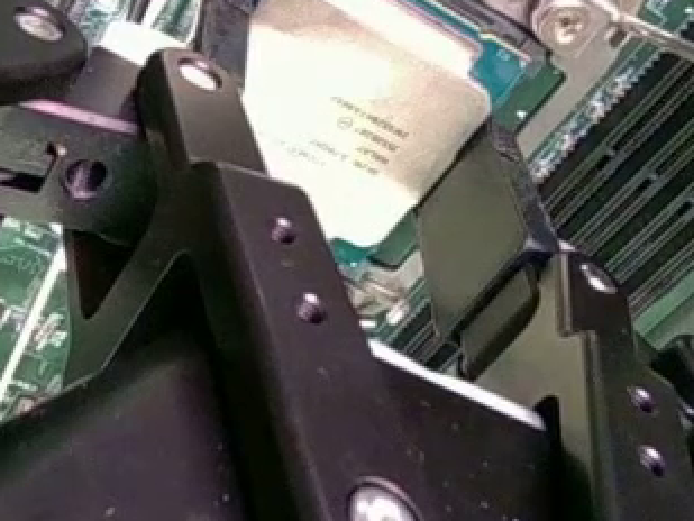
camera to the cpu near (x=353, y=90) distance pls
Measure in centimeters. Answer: 14.3 cm
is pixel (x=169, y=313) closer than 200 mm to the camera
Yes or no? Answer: Yes
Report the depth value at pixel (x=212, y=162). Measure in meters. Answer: 0.090 m
